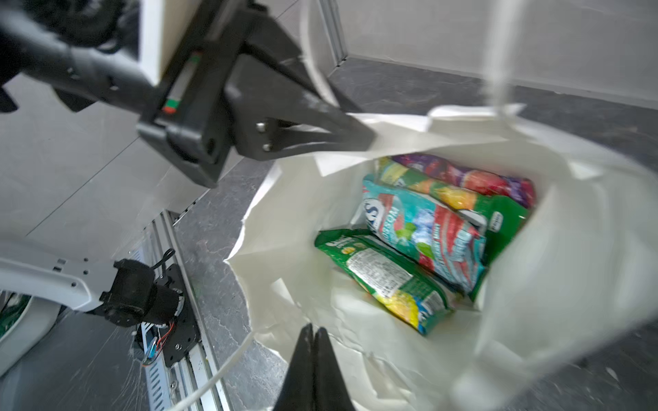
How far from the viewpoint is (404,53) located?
0.596m

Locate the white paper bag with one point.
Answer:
(284, 249)

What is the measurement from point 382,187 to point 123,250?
2.439 ft

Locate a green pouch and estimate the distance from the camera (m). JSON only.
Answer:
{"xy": [385, 281], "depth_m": 0.239}

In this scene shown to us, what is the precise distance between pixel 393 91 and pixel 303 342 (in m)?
0.593

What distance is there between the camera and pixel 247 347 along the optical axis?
37.1 cm

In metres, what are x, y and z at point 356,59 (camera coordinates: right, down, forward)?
(0.128, -0.416, 0.695)

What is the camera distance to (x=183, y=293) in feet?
1.562

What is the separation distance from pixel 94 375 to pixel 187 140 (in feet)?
2.086

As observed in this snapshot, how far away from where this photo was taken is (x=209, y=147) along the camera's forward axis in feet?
0.346

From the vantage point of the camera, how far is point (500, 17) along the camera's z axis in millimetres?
407

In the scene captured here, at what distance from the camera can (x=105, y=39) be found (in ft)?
0.317

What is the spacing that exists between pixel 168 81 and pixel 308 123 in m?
0.064

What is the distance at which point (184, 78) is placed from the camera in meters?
0.099

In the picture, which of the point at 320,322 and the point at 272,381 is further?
the point at 272,381

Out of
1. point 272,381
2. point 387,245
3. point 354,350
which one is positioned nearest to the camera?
point 354,350

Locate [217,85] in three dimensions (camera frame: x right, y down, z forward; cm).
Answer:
(-4.2, -4.9, 9.9)

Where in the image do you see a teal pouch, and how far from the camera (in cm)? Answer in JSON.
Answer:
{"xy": [423, 231], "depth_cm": 25.0}

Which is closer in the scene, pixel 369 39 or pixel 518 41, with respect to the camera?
pixel 518 41

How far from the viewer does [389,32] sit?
1.944 ft
